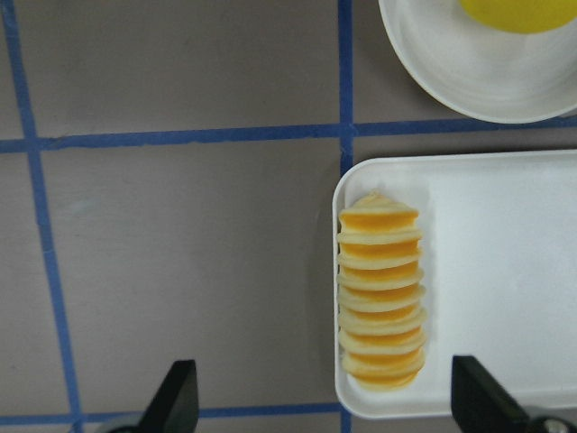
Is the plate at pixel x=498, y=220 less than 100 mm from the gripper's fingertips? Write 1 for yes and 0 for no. 0
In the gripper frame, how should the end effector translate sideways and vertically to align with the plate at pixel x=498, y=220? right by 152 mm, up by 35 mm
